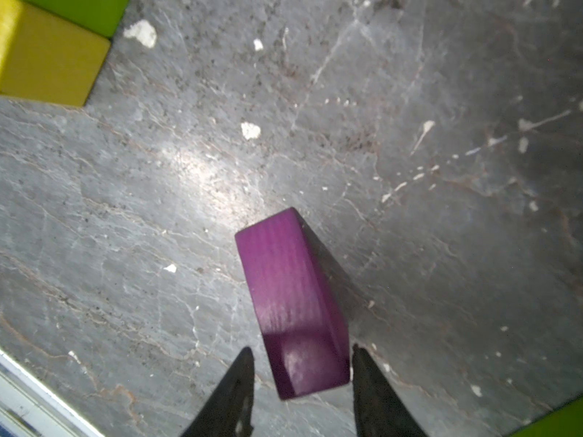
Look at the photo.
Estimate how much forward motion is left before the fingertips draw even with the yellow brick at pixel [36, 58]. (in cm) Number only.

2.8

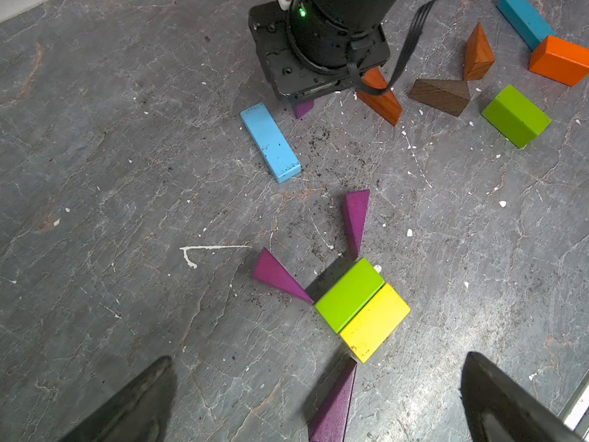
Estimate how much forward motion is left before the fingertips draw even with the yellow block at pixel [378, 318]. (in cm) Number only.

11.6

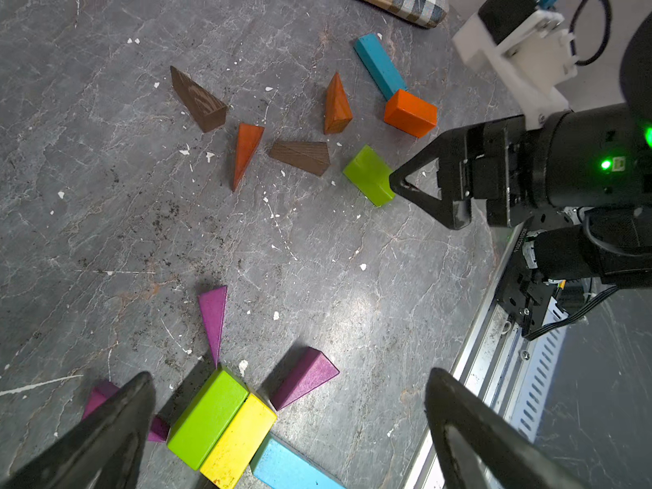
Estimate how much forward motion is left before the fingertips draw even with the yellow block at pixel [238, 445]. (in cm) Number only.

5.7

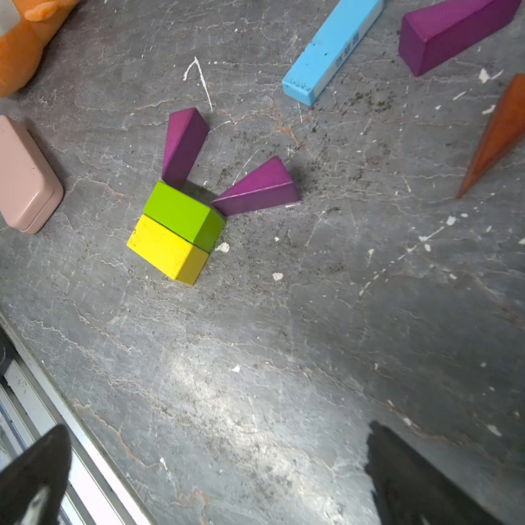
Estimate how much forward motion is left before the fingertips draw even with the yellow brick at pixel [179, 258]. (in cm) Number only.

14.6

